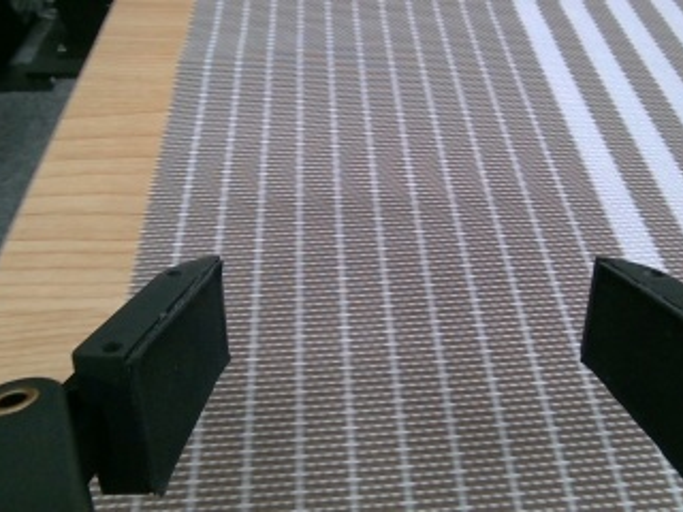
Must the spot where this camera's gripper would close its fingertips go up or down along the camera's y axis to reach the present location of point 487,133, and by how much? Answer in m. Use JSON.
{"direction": "up", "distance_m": 0.052}

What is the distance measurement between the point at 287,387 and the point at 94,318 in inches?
2.42

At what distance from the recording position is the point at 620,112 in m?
0.173

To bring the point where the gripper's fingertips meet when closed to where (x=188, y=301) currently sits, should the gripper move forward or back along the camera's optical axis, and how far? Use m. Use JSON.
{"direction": "back", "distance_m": 0.033}

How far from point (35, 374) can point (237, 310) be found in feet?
0.186

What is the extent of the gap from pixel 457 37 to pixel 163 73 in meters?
0.128

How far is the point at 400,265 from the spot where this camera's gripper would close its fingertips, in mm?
31

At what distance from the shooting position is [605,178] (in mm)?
157

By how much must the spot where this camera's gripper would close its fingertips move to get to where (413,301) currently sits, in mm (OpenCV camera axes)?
(5, 7, 24)

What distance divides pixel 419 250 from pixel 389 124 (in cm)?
5.7

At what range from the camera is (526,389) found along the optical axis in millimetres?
120

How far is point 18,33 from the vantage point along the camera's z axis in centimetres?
122.1

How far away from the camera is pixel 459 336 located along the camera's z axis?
129 millimetres

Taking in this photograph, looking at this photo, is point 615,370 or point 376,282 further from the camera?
point 376,282

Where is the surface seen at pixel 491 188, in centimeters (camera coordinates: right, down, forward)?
(5.2, -2.3, 15.6)

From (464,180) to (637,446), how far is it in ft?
0.307

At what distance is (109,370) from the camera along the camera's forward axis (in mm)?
63

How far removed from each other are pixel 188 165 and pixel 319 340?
83mm

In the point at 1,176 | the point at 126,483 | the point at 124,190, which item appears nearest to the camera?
the point at 126,483

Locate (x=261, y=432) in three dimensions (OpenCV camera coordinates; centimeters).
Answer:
(-2.0, 4.5, 11.9)

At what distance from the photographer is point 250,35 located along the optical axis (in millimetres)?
208

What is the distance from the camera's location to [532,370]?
12.3cm

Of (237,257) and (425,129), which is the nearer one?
(237,257)

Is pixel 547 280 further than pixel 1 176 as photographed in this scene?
No

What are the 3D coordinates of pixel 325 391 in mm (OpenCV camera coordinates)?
(-4, 36, 123)

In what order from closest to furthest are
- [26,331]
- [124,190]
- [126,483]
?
[126,483] → [26,331] → [124,190]

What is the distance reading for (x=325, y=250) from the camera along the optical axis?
5.77 inches
